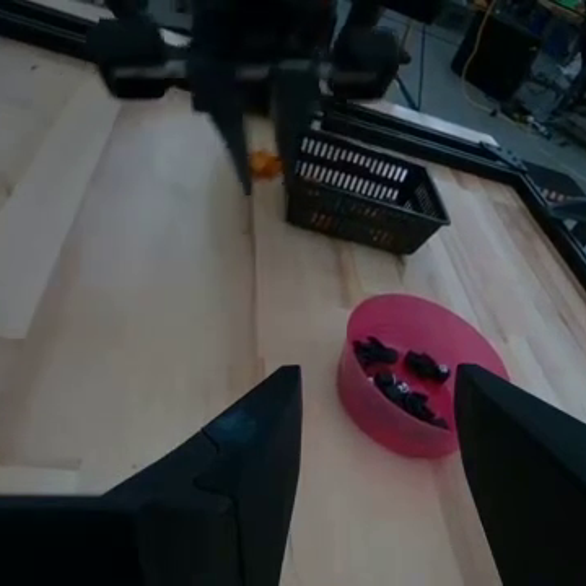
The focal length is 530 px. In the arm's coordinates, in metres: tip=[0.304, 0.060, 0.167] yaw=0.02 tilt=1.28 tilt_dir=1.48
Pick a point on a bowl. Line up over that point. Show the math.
Bowl: at (424, 388)
Spot straight below the gripper: below the image
Offset right in the image ≈ 0.129 m
Offset up in the image ≈ 0.188 m
Image right, in the arm's axes = (cos(yaw), sin(yaw)) = (cos(0.02), sin(0.02)) = (1.000, 0.020)
Image up, in the arm's axes = (-sin(yaw), cos(yaw)) = (-0.020, 1.000)
Move = offset right · image right + offset up · image up = 0.129 · (1.000, 0.020) + 0.188 · (-0.020, 1.000) = (0.125, 0.191) m
Target = tip + move = (0.304, 0.060) + (0.125, 0.191) = (0.429, 0.251) m
Distance to move = √(0.125² + 0.191²) = 0.228 m
Lined up before the move (within 0.02 m)? 0.228 ≥ 0.02, so no
